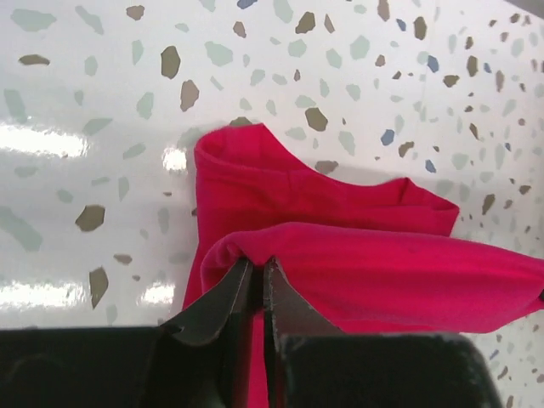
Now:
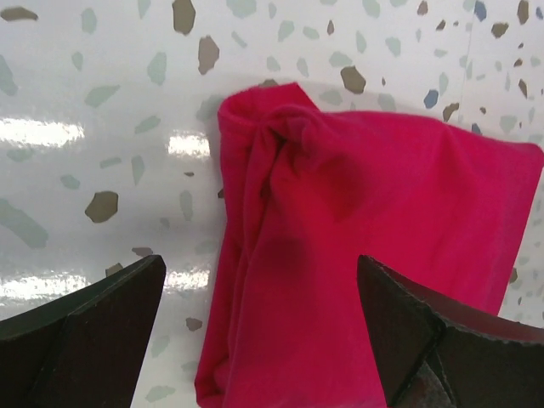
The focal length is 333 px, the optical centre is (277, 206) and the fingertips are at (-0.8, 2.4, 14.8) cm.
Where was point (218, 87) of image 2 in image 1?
[197, 121]
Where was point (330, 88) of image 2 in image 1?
[295, 126]
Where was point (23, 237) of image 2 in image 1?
[21, 241]
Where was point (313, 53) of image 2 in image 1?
[281, 96]
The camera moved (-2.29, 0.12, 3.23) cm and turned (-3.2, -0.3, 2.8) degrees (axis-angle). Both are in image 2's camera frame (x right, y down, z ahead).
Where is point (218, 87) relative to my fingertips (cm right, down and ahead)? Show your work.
Same point in image 1: (197, 121)
Lens distortion: small
Without the rotation = (197, 121) rotated by (3.2, 0.3, -2.8) degrees = (193, 105)
Shift in x = 193 − 218 = -25 px
Pixels from centre = 193 − 277 = -84 px
Depth = (focal length × move right − pixels from centre × move ahead) / shift = (333 × (-2.29) − (-84) × 3.23) / (-25) = (-762.57 − (-271.32)) / (-25) = -491.25 / (-25) = 19.6 cm
Right of the camera = (x − centre x) × depth / focal length = (218 − 277) × 19.6 / 333 = -3.5 cm
Down from the camera = (y − centre y) × depth / focal length = (87 − 206) × 19.6 / 333 = -7.0 cm
From the fingertips = (right, down, depth) − fingertips = (-3.5, -7.0, 19.6) − (-0.8, 2.4, 14.8) = (-2.7, -9.4, 4.8) cm
Would the fingertips close on that exact spot? no
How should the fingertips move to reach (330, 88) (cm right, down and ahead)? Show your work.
Same point in image 1: (295, 126)
Lens distortion: small
Without the rotation = (295, 126) rotated by (3.2, 0.3, -2.8) degrees = (293, 105)
Shift in x = 293 − 330 = -37 px
Pixels from centre = 293 − 277 = 16 px
Depth = (focal length × move right − pixels from centre × move ahead) / shift = (333 × (-2.29) − 16 × 3.23) / (-37) = (-762.57 − 51.68) / (-37) = -814.25 / (-37) = 22.0 cm
Right of the camera = (x − centre x) × depth / focal length = (330 − 277) × 22.0 / 333 = 3.5 cm
Down from the camera = (y − centre y) × depth / focal length = (88 − 206) × 22.0 / 333 = -7.8 cm
From the fingertips = (right, down, depth) − fingertips = (3.5, -7.8, 22.0) − (-0.8, 2.4, 14.8) = (4.3, -10.2, 7.2) cm
Would the fingertips close on that exact spot? no
